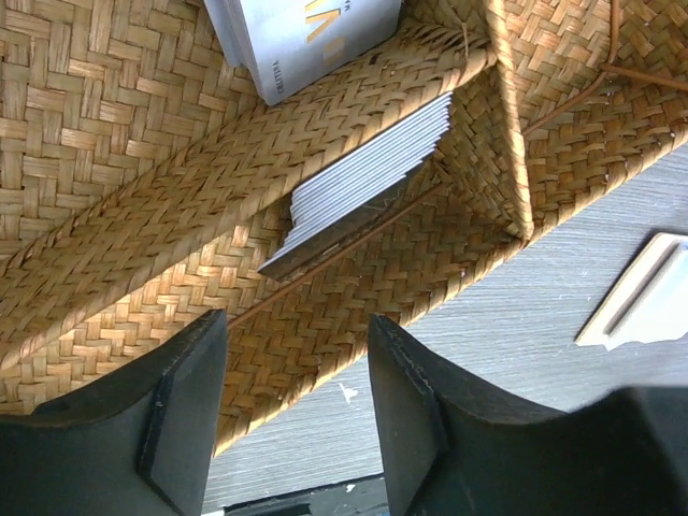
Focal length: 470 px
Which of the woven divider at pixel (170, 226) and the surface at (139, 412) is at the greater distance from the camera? The woven divider at pixel (170, 226)
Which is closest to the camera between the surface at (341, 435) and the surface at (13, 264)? The surface at (13, 264)
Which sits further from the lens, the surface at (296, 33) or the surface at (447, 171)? The surface at (447, 171)
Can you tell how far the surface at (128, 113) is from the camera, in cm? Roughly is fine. Approximately 15 centimetres
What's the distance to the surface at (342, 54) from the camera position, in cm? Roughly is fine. Approximately 16 centimetres
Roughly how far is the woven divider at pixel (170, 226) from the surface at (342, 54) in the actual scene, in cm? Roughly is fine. Approximately 8 centimetres
